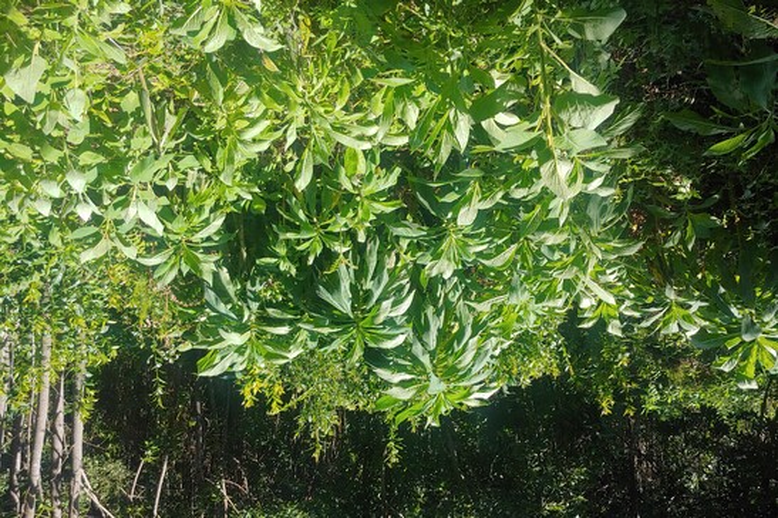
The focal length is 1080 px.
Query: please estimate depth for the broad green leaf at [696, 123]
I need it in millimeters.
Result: 1895 millimeters
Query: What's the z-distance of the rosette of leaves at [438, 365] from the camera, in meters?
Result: 2.263 meters
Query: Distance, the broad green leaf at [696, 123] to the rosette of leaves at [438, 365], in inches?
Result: 28.9 inches
